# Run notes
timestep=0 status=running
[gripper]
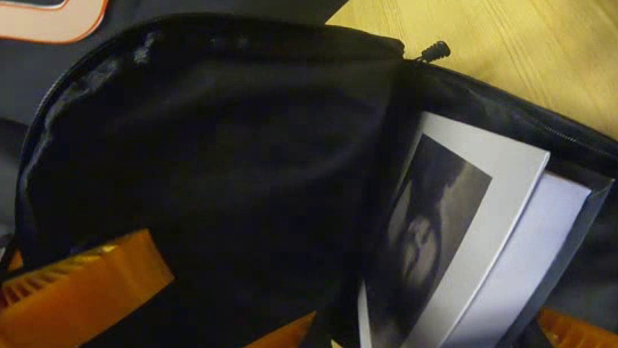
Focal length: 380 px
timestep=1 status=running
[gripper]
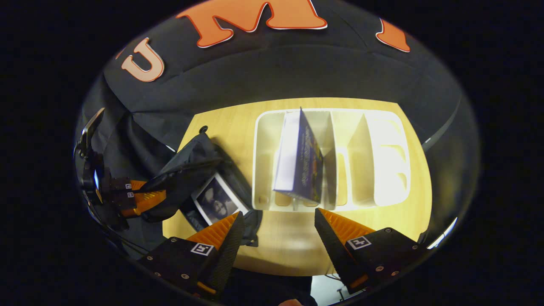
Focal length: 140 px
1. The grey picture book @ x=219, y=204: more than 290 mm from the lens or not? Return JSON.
{"value": true}
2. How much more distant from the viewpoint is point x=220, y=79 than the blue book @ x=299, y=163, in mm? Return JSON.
{"value_mm": 216}
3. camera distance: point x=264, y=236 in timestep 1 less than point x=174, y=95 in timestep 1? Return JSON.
{"value": true}
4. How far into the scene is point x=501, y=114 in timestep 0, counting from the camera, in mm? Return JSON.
{"value_mm": 225}
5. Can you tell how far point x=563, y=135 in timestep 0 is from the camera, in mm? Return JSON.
{"value_mm": 192}
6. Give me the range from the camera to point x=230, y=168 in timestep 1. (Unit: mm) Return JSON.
{"value_mm": 404}
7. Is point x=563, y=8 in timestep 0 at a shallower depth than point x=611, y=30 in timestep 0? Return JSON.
{"value": false}
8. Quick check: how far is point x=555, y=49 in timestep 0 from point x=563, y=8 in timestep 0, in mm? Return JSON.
{"value_mm": 51}
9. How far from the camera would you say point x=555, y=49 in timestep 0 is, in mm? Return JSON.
{"value_mm": 240}
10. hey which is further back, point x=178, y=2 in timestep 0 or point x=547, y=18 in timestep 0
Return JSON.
{"value": "point x=178, y=2 in timestep 0"}
